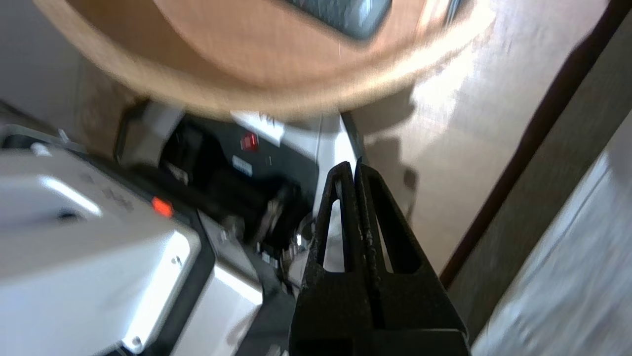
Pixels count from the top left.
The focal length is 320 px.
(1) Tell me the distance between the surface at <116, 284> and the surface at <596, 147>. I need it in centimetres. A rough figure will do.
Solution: Around 54cm, point to point.
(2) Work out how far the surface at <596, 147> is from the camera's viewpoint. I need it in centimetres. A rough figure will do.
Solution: The surface at <596, 147> sits about 38cm away.
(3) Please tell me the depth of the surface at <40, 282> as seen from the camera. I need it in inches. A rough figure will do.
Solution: The depth is 8in.
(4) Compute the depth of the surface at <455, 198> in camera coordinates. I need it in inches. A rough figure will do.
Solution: About 28in from the camera.
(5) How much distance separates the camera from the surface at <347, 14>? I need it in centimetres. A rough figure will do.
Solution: Roughly 24cm from the viewpoint.
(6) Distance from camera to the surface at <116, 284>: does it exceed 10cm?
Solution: yes
